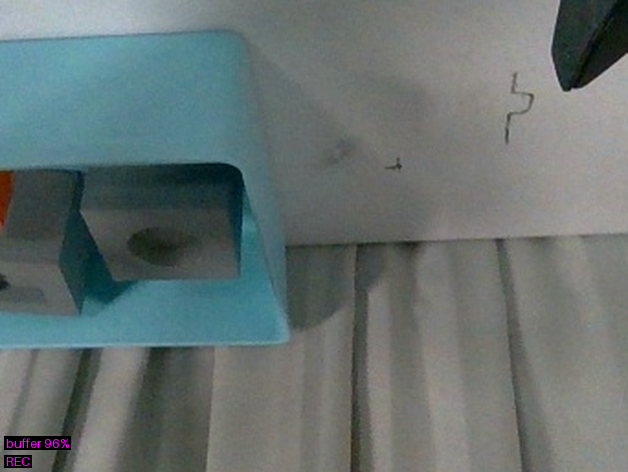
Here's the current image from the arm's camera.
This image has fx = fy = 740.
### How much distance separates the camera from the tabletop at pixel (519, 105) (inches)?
19.2 inches

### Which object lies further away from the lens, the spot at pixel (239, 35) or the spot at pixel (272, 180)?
the spot at pixel (272, 180)

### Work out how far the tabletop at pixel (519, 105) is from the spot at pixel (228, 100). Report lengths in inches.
8.0 inches

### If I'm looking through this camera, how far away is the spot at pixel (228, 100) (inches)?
15.8 inches

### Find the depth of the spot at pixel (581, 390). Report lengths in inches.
21.4 inches

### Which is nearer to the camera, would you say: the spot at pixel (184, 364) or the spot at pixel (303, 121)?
the spot at pixel (303, 121)

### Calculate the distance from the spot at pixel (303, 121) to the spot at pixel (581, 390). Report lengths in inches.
11.3 inches

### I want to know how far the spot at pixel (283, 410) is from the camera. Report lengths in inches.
21.6 inches

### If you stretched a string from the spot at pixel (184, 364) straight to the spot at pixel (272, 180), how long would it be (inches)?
6.8 inches

